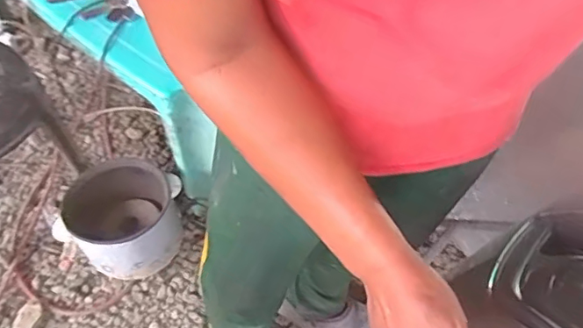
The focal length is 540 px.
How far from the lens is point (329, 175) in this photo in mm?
447

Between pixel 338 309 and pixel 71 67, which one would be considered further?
pixel 71 67

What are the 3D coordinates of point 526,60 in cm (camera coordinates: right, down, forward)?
(16.6, -7.3, 38.6)

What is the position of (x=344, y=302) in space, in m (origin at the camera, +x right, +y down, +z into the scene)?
(0.116, 0.302, 1.189)

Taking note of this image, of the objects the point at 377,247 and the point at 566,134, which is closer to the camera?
the point at 377,247

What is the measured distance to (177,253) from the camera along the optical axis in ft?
4.372

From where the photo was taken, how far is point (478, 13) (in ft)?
1.155

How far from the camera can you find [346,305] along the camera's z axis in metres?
1.201

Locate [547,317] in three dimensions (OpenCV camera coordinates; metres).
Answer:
(0.257, 0.154, 0.547)

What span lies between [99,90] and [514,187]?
1201 millimetres

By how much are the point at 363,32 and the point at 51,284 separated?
1.145 metres

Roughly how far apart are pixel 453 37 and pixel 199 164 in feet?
3.230

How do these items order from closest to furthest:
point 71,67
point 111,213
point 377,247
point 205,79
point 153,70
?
point 205,79, point 377,247, point 153,70, point 111,213, point 71,67

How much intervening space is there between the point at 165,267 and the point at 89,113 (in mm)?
557

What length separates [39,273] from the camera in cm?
129.2

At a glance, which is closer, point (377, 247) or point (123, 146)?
point (377, 247)

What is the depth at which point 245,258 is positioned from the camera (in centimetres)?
71.8

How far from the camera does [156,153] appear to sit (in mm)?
1521

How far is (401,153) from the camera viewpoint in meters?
0.574

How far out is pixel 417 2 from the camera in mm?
351

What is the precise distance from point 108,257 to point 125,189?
185mm

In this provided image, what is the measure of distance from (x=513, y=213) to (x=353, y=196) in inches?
39.77

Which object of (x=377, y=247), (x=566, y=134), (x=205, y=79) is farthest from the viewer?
(x=566, y=134)
